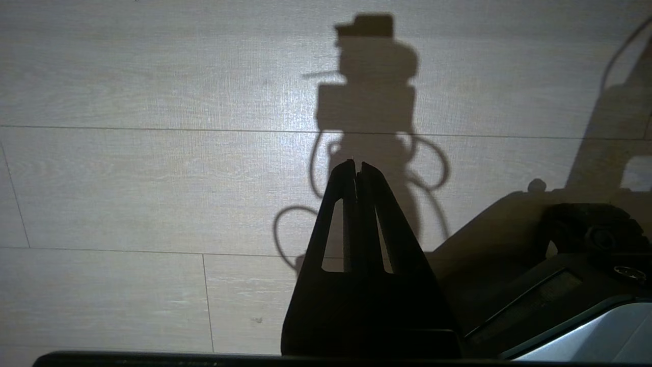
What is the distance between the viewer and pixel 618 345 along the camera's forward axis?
10.57 inches

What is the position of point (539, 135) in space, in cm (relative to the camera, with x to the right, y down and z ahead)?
(29.8, -7.3, 46.2)

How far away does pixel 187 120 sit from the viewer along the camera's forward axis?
1.528ft

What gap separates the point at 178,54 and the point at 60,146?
0.753 ft

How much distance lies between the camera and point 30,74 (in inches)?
17.86

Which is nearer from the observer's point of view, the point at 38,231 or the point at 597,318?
the point at 597,318

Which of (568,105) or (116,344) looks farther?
(116,344)

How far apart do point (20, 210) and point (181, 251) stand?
25.8 centimetres

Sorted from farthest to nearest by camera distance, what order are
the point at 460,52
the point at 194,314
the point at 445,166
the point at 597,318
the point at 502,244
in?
the point at 194,314, the point at 502,244, the point at 445,166, the point at 460,52, the point at 597,318

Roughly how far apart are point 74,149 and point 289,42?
35.1 cm

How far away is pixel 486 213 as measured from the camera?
1.634 feet

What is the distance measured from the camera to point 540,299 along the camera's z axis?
30.3cm

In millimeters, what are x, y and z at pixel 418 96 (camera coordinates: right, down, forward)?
(125, -124, 450)

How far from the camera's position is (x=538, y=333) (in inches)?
11.02

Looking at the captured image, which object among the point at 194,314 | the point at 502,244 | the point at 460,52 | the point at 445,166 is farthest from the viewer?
the point at 194,314

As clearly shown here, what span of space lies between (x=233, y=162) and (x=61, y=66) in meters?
0.261

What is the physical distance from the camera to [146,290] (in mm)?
551

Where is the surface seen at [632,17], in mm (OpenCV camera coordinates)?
(383, -213, 416)

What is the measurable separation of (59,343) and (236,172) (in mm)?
470

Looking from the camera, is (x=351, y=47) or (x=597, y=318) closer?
(x=597, y=318)

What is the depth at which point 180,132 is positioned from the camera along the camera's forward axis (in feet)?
1.547

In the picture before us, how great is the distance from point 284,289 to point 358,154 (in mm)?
251

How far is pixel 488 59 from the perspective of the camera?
434 millimetres
